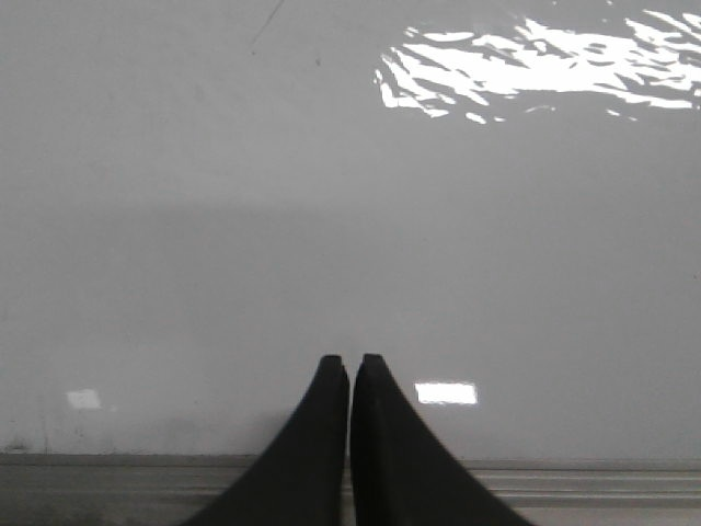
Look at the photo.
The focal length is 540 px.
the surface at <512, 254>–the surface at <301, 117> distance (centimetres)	7
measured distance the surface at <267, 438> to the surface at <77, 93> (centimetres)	11
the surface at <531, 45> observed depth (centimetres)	16
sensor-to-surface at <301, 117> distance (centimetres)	15
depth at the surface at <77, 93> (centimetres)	15
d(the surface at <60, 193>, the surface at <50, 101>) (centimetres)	3
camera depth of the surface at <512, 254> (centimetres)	15
